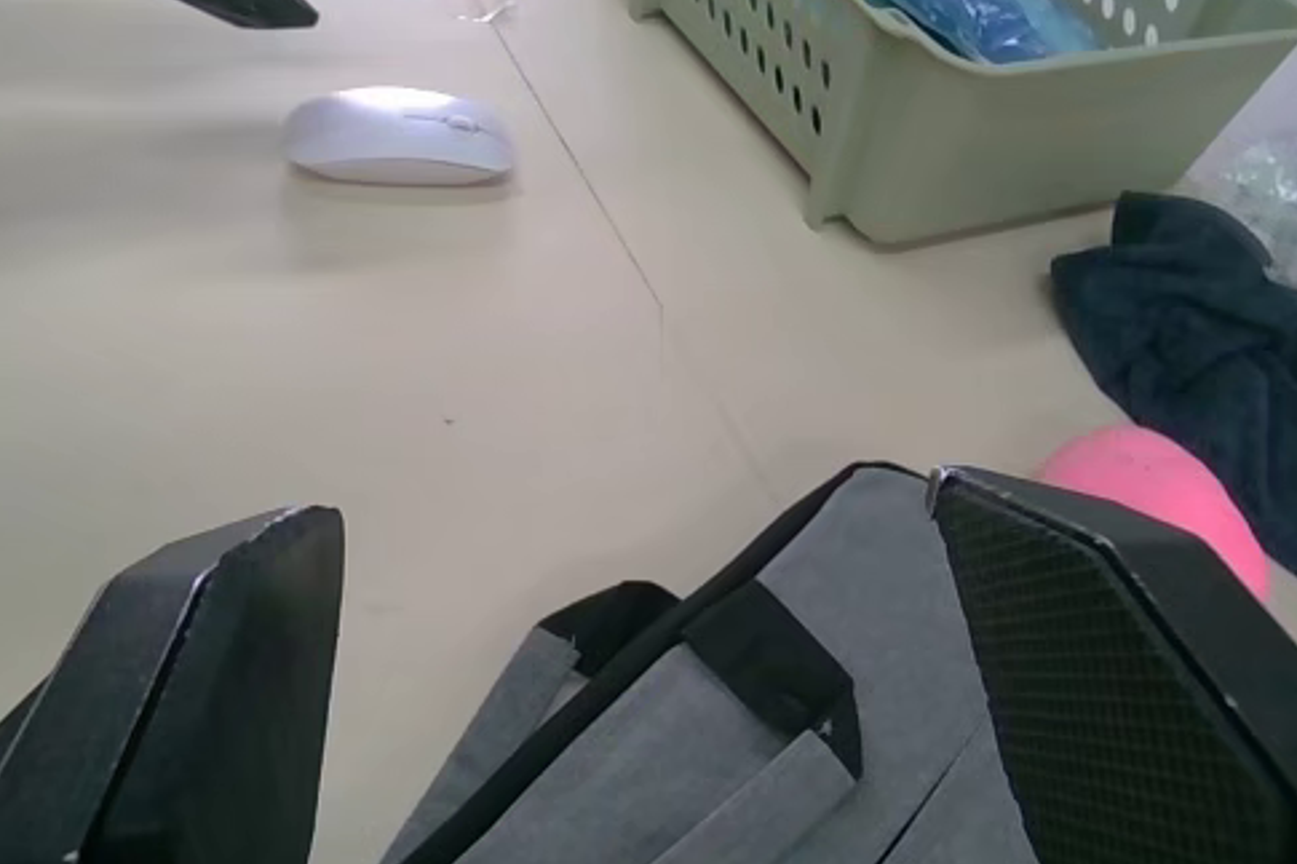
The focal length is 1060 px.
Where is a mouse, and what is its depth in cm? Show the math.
Position in the image: (362, 135)
Edges: (284, 136), (506, 136)
Apparent size = 506 - 284 = 222 px
Real size: about 10.6 cm
Distance from the camera = focal length * real size / apparent size = 1060 * 10.6 / 222 = 50.6 cm
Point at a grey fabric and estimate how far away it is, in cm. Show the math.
Position in the image: (677, 742)
Edges: (560, 754), (656, 855)
Apparent size = sqrt((656 - 560)^2 + (855 - 754)^2) = 139 px
Real size: about 3.5 cm
Distance from the camera = focal length * real size / apparent size = 1060 * 3.5 / 139 = 26.7 cm
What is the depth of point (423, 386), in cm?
42.3
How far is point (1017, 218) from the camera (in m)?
0.56
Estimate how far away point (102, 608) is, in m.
0.07
